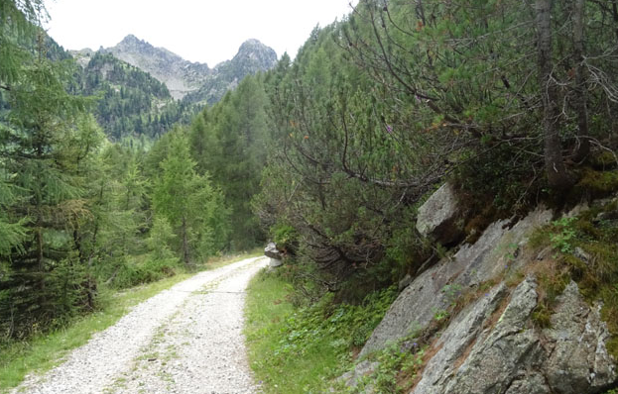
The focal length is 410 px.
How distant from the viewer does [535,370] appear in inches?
146

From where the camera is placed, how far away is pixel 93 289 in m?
14.9

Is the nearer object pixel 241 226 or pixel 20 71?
pixel 20 71

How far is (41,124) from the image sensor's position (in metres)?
12.1

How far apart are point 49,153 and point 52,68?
362cm

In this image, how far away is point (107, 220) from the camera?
1488cm

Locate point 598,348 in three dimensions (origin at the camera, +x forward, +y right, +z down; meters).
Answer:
(3.60, 2.62, 1.38)

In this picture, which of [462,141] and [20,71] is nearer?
[462,141]

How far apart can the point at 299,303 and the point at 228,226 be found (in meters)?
25.0

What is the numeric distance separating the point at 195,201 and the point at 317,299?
1965cm

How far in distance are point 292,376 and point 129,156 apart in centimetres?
4986

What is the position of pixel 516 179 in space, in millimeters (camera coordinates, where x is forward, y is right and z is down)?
(5836, 3015, -253)

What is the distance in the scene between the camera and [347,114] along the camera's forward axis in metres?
7.19

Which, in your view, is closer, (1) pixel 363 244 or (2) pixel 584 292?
(2) pixel 584 292

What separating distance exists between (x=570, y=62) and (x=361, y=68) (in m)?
2.69

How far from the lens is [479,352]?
13.2 feet

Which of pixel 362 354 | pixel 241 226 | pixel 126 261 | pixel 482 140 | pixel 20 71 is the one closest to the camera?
pixel 482 140

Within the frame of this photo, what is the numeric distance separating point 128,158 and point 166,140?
18.4 ft

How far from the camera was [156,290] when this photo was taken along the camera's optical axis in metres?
19.0

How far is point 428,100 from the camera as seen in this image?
5.33 metres

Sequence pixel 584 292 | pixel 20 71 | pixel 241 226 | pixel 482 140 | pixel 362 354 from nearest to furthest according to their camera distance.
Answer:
pixel 584 292 → pixel 482 140 → pixel 362 354 → pixel 20 71 → pixel 241 226

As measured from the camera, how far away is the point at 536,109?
16.8ft

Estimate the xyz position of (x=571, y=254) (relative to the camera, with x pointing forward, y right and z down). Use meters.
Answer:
(4.29, 2.83, 0.62)
